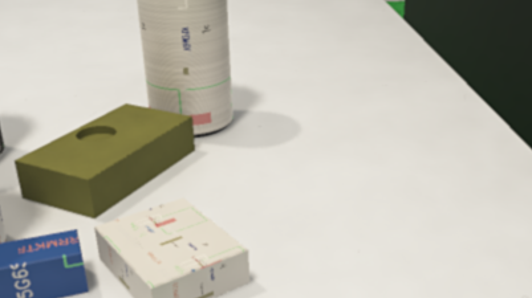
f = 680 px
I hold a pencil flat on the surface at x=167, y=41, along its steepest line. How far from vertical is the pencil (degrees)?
0
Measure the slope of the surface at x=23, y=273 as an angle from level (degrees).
90
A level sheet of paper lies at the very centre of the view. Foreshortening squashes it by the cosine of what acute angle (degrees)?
65
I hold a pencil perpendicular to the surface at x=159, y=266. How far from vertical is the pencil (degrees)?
0
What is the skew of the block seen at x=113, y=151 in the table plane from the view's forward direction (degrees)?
29
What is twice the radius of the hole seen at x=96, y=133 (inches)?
1.1
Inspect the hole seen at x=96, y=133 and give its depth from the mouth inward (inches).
0.2
